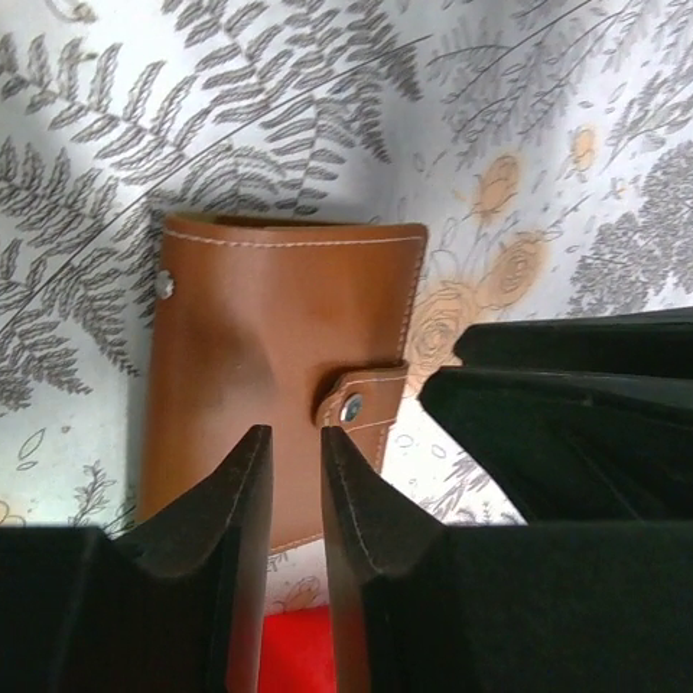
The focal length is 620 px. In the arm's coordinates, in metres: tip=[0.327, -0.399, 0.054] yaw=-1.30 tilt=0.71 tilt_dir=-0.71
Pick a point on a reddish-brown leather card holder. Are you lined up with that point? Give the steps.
Reddish-brown leather card holder: at (285, 302)
Going straight down, the gripper lands at: (258, 396)
Error right in the image ≈ 0.008 m
Error up in the image ≈ 0.026 m
Image right, in the arm's axes = (cos(yaw), sin(yaw)) = (cos(-1.30), sin(-1.30)) = (0.267, -0.964)
Image up, in the arm's axes = (-sin(yaw), cos(yaw)) = (0.964, 0.267)
Move = error right · image right + error up · image up = 0.008 · (0.267, -0.964) + 0.026 · (0.964, 0.267) = (0.027, -0.001) m
Target = tip + move = (0.327, -0.399) + (0.027, -0.001) = (0.354, -0.400) m
Length of the move = √(0.027² + (-0.001)²) = 0.027 m
Lined up (within 0.02 m)? 0.027 ≥ 0.02, so no
